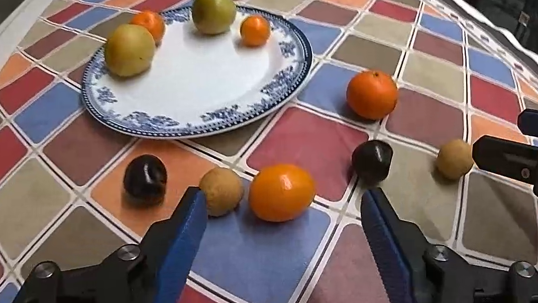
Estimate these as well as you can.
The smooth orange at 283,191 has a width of 0.036 m.
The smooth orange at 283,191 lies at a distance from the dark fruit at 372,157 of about 0.061 m.
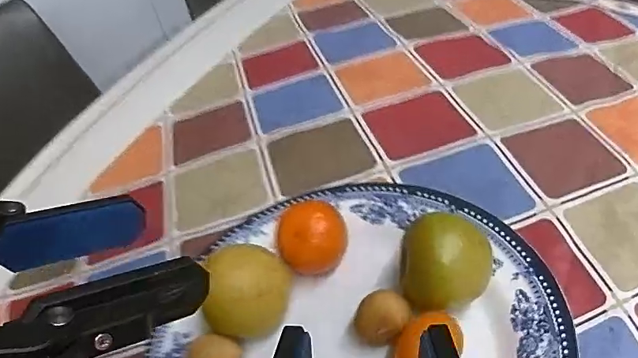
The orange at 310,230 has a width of 0.037 m.
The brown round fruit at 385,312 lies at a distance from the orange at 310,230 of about 0.059 m.
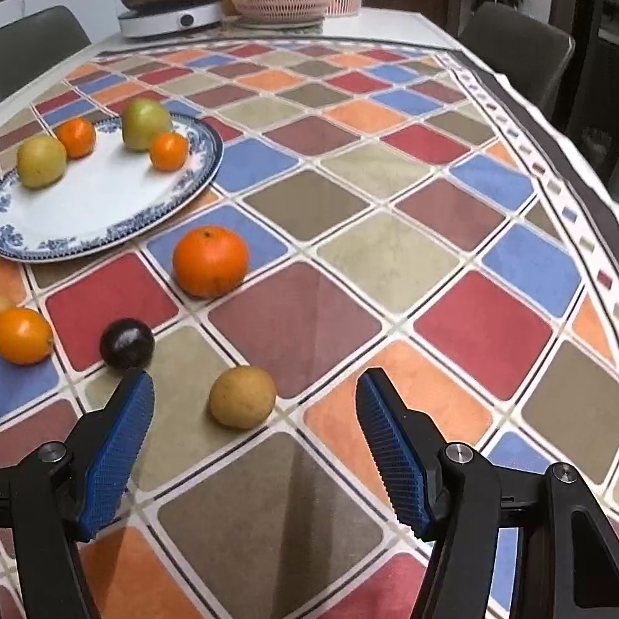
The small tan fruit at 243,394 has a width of 0.027 m.
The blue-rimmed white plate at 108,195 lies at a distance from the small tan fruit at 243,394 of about 0.211 m.
